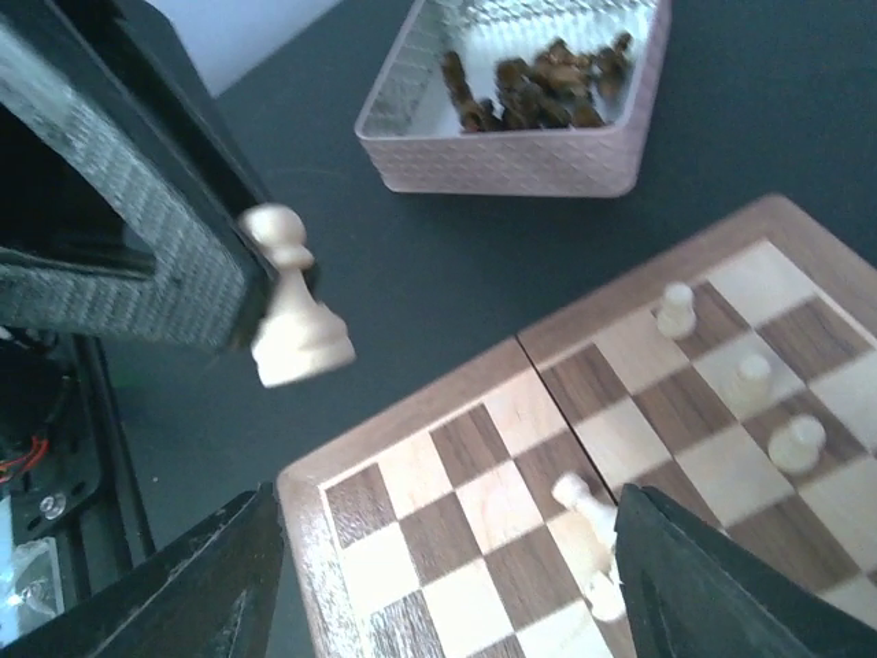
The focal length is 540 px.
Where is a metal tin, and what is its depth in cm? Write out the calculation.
Position in the image: (413, 140)
Edge pixels: (367, 98), (654, 98)
Size in the image = 654 - 367 = 287 px
Actual size: about 18.3 cm
Depth = focal length * actual size / size in the image = 540 * 18.3 / 287 = 34.4 cm
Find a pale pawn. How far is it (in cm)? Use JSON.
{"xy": [677, 318], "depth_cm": 22.7}
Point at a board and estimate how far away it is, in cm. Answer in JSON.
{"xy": [436, 549], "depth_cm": 23.1}
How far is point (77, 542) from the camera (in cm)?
33.2
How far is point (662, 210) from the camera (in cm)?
29.9
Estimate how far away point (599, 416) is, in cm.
23.3
